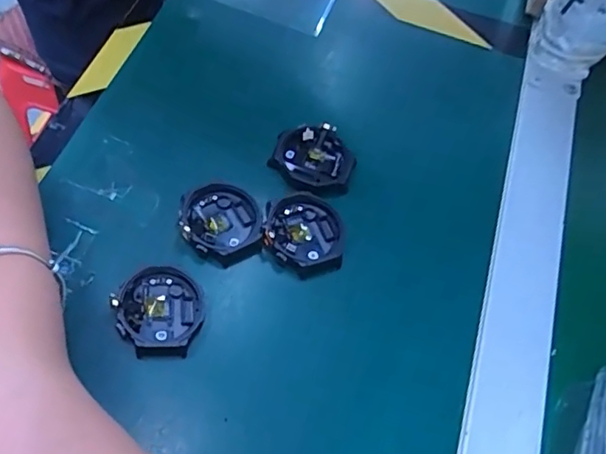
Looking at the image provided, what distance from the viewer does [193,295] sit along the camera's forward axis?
306 mm

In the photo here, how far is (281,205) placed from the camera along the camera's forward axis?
35.0 centimetres

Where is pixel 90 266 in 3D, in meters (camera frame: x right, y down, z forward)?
(-0.129, 0.024, 0.304)

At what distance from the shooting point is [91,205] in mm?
324

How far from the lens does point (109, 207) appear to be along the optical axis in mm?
328

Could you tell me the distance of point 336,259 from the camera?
0.337 m

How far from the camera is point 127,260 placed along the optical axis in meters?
0.313

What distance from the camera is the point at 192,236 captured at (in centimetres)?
31.9

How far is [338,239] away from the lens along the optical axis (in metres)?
0.350

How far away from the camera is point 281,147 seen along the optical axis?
37.7 centimetres
